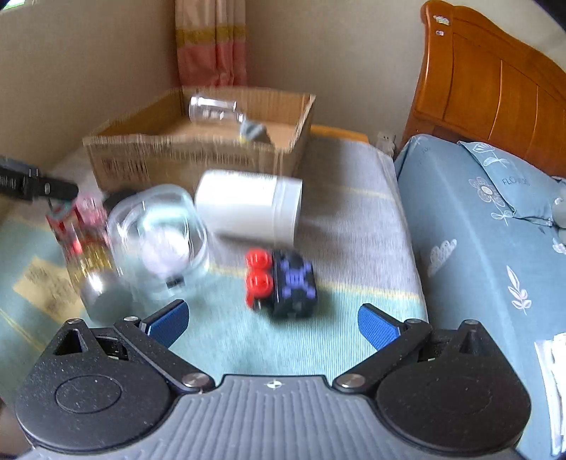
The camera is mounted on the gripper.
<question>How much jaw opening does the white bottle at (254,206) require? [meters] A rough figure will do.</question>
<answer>Looks like 0.06 m.</answer>
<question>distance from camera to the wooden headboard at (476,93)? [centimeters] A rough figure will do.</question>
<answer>About 66 cm from the camera.</answer>
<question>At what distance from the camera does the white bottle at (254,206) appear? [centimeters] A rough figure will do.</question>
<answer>Looks like 20 cm.</answer>
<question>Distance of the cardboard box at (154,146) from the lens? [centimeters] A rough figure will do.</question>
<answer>I'd say 23 cm.</answer>
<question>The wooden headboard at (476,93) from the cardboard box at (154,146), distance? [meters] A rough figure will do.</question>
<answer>~1.11 m</answer>
